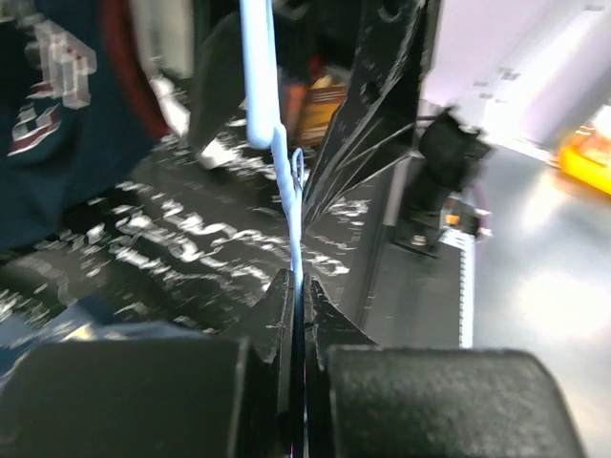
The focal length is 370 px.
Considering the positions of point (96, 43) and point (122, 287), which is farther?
point (122, 287)

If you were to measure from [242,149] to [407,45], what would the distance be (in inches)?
17.44

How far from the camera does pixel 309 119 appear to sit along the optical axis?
0.553 m

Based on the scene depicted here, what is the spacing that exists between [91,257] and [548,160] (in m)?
0.803

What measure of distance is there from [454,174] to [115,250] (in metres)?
0.409

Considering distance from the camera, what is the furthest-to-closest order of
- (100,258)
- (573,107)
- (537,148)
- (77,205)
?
(537,148)
(573,107)
(77,205)
(100,258)

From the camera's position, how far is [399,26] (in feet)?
0.430

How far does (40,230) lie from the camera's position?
392 millimetres

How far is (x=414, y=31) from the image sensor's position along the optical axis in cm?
14.1

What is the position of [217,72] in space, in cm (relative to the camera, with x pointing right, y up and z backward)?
(-5.1, 9.1, -21.1)

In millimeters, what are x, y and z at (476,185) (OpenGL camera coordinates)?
(289, 80, -630)

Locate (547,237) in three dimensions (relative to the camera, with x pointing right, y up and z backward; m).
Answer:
(0.383, -0.007, -0.587)

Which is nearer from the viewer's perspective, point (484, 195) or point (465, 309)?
point (465, 309)

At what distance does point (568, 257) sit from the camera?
0.569m

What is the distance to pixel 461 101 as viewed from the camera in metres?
0.439

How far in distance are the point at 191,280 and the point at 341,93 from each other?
1.109 ft

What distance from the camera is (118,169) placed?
39.7 centimetres

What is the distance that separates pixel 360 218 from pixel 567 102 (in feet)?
1.626

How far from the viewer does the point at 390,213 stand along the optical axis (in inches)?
21.40

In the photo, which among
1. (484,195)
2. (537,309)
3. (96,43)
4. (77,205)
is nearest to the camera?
(96,43)

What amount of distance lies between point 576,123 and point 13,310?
0.911m

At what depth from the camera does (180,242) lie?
438 millimetres
